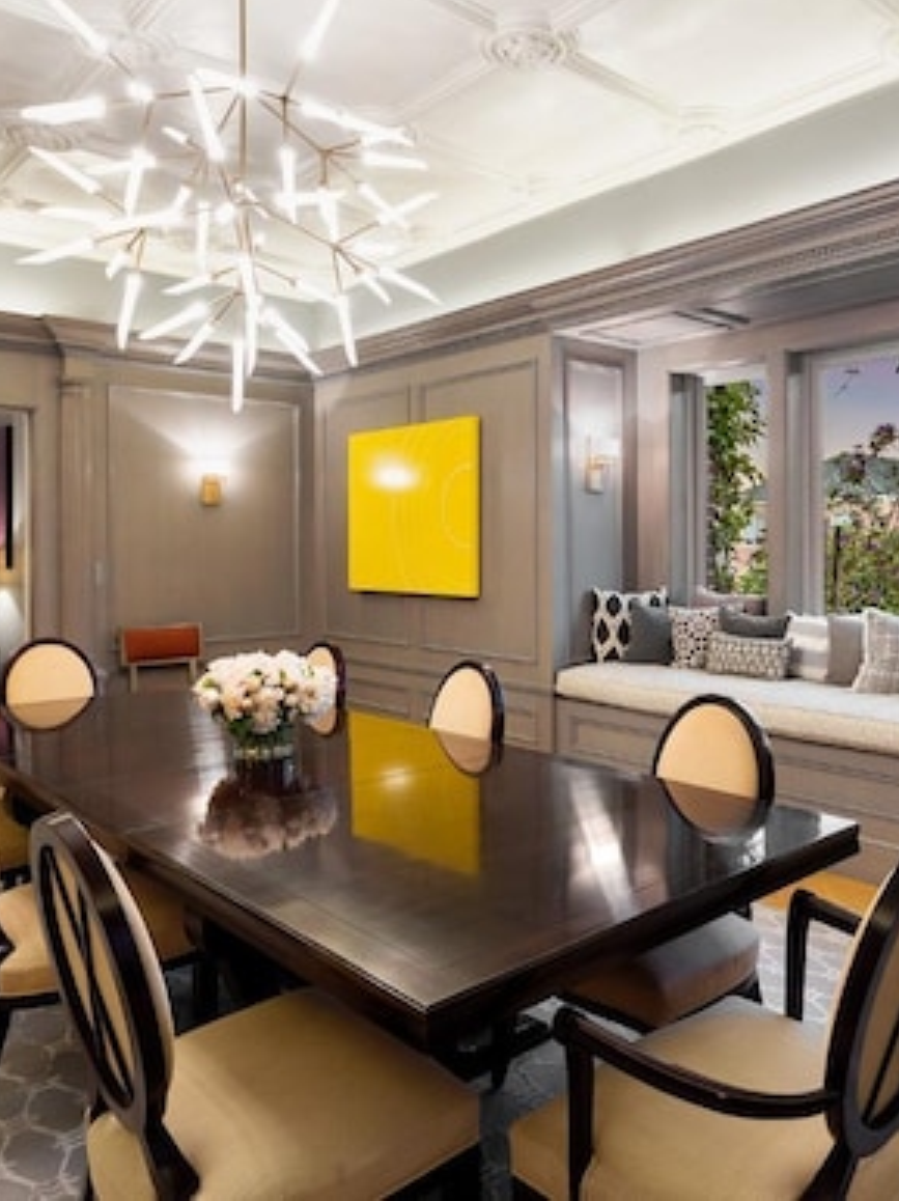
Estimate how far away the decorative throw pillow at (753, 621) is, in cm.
482.4
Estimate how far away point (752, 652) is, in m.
4.676
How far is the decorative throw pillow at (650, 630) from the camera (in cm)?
507.8
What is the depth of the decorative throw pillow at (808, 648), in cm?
465.2
